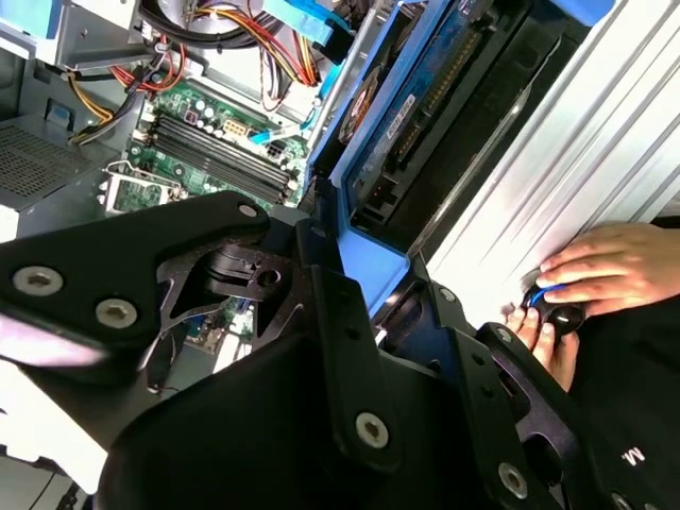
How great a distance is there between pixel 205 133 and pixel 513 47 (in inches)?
13.14

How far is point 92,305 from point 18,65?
43.6 centimetres

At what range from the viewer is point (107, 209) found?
41.2 cm

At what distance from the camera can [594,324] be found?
1.823ft

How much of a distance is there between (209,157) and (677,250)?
47.7cm

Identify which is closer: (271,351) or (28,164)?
(271,351)

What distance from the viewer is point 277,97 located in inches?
14.90

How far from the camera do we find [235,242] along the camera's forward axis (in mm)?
100

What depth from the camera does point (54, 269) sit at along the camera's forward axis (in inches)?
2.61

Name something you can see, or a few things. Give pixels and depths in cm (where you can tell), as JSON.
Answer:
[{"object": "desk", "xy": [595, 117], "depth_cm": 40.0}, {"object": "dark round knob", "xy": [555, 310], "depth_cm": 44.9}, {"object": "motherboard", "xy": [201, 149], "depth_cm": 39.9}, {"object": "disk", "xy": [383, 117]}]

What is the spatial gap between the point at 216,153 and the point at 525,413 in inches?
14.33

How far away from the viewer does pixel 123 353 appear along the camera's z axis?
62 millimetres

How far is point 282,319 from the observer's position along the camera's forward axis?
0.331 ft

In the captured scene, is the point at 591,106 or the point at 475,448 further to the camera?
the point at 591,106

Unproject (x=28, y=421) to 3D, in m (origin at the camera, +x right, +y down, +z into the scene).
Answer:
(-0.047, 0.026, 0.064)

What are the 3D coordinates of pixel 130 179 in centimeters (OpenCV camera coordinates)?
(-19.8, -7.0, 39.8)

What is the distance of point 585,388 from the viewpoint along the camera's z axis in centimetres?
53.2

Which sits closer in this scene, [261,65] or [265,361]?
[265,361]
